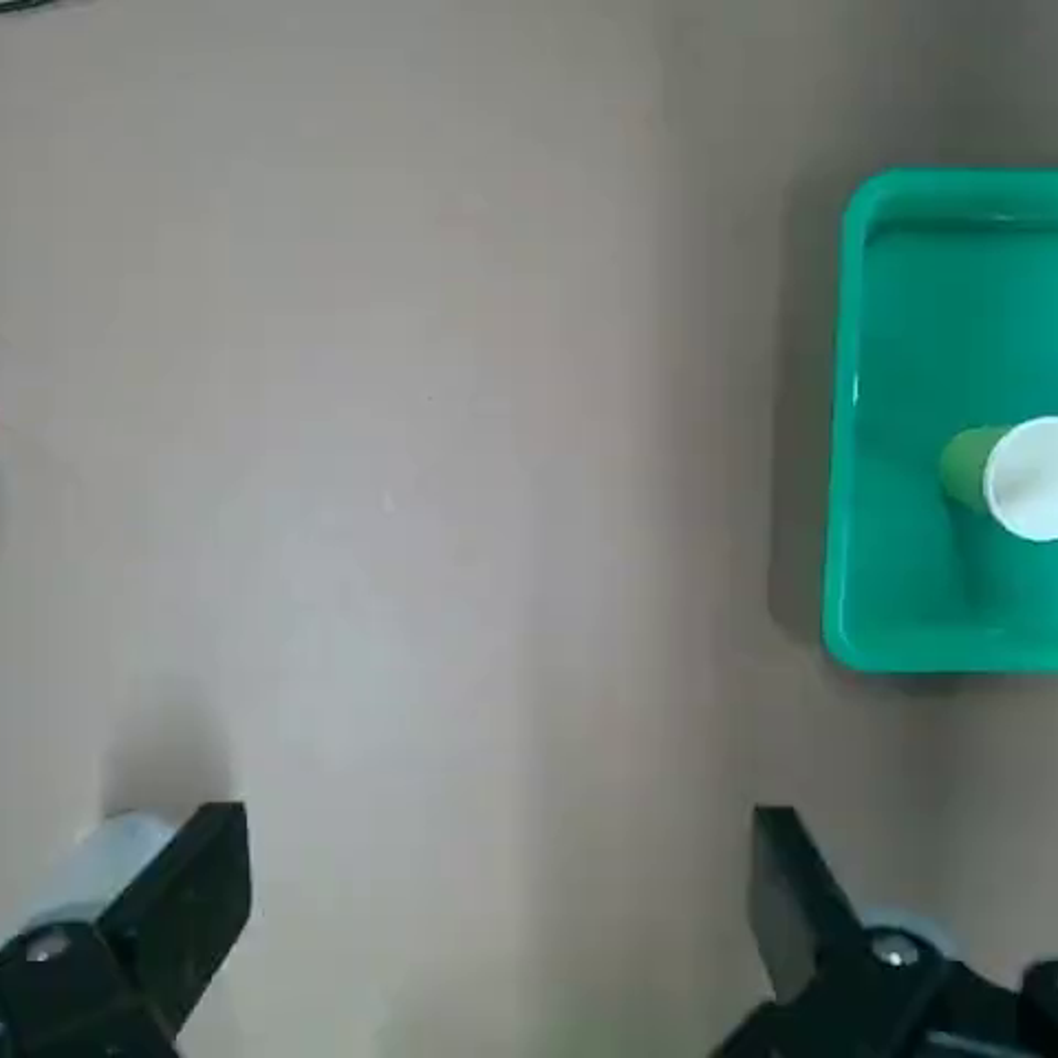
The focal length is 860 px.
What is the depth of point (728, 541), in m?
0.608
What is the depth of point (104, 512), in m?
0.601
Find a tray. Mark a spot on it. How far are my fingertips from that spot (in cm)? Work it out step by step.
Where the fingertips would meet: at (505, 818), depth ≈ 15.6 cm
Tray: at (898, 620), depth ≈ 61.8 cm
Forward = object depth − fingertip depth = 61.8 − 15.6 = 46.2 cm
Right of the fingertips ≈ 26.0 cm
Down from the fingertips ≈ 0.7 cm
Total distance = √(forward² + right² + down²) = √(46.2² + 26.0² + 0.7²) = 53.0 cm
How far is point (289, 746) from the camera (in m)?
0.631
